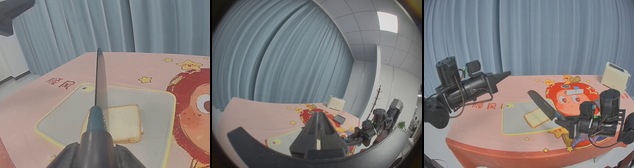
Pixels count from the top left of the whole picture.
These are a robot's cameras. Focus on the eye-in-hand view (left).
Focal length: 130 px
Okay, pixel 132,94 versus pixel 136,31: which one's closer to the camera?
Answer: pixel 132,94
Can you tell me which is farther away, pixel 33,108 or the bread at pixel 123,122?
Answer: pixel 33,108
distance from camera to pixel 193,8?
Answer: 65.7 centimetres
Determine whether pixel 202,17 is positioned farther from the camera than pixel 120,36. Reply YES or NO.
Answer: NO
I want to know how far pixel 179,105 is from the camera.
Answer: 23.7 centimetres
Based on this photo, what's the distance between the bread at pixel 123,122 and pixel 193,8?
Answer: 87.7 centimetres
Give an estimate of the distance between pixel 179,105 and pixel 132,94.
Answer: 10.4 centimetres
